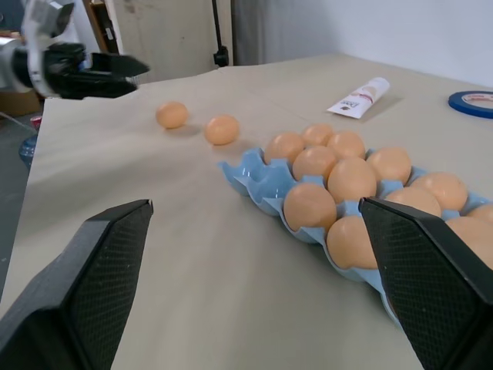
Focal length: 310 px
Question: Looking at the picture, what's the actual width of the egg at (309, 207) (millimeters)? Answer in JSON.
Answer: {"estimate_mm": 44}

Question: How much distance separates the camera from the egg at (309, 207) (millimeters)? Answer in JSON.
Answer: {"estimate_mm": 254}

